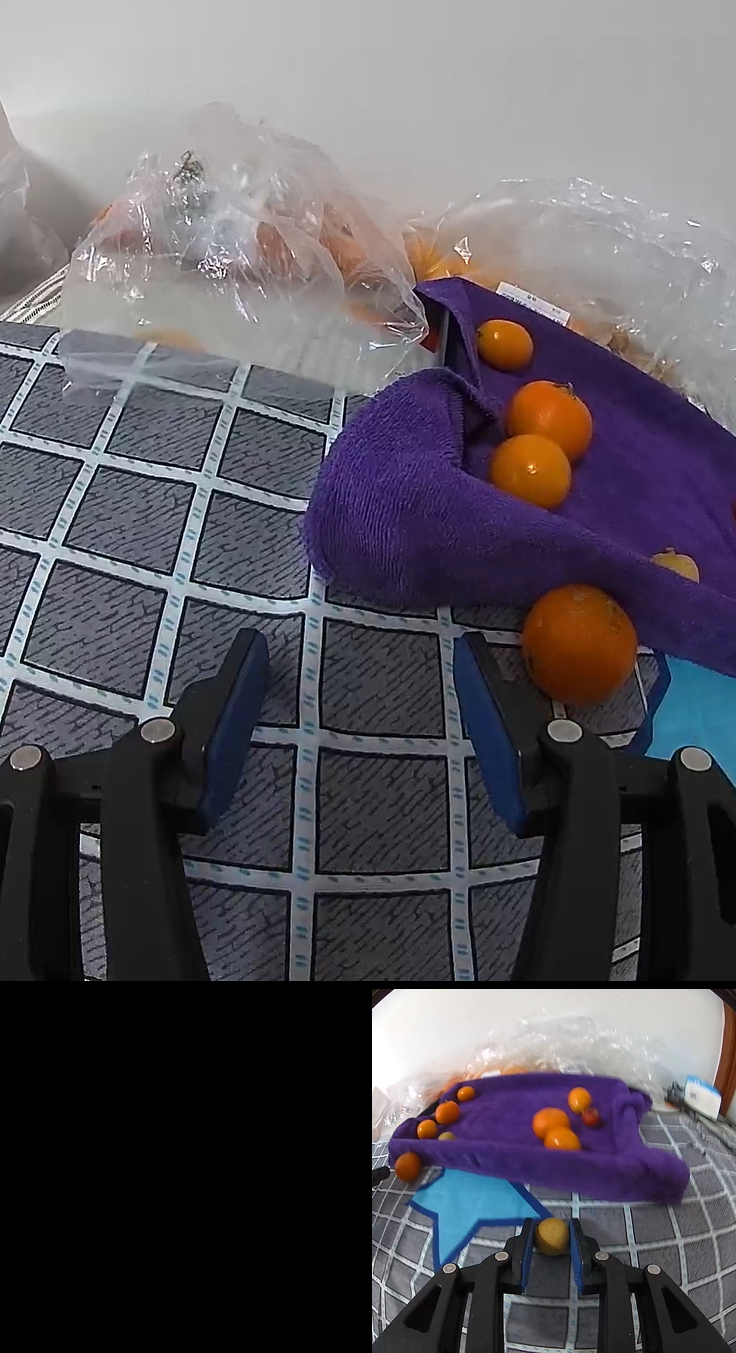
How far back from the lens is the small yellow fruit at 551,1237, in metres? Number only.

0.104

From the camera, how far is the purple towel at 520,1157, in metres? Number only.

0.134

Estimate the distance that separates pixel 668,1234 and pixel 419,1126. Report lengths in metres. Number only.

0.330

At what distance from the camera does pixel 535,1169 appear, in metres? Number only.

0.138

